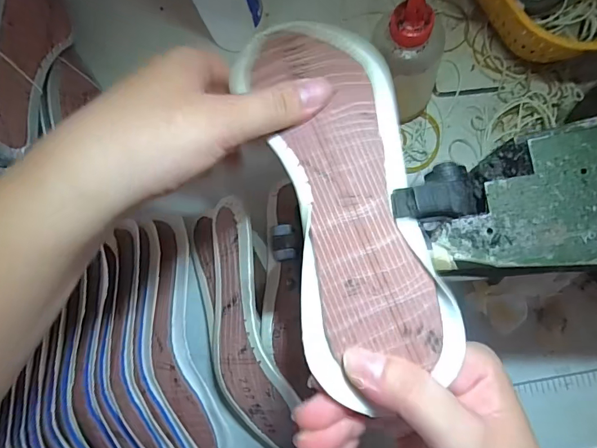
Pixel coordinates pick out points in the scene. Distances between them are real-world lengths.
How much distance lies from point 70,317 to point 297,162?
0.868ft

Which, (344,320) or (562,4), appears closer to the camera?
(344,320)

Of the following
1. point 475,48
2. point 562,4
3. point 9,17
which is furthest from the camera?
point 475,48

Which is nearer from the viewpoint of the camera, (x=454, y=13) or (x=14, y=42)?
(x=14, y=42)

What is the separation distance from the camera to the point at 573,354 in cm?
36.6

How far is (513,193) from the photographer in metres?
0.205

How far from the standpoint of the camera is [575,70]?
1.263 ft

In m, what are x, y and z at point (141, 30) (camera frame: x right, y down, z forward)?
(-0.159, -0.197, 0.425)

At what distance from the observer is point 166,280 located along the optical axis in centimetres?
36.9

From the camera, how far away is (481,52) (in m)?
0.396

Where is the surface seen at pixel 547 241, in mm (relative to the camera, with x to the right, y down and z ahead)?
(120, 8, 201)

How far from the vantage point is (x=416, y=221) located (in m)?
0.200

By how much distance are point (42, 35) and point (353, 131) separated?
286 mm

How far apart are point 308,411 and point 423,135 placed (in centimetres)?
28.4

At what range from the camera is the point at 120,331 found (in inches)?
13.89

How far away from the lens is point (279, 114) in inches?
7.86

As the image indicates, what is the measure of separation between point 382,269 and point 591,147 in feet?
0.394

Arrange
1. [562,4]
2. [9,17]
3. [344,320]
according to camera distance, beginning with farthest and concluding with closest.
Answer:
1. [562,4]
2. [9,17]
3. [344,320]

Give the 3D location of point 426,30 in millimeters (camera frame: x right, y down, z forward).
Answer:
(88, -134, 290)

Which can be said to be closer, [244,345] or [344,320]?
[344,320]

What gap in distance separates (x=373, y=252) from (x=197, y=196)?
0.764 ft

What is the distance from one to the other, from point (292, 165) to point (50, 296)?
12.3cm

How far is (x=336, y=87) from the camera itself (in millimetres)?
216
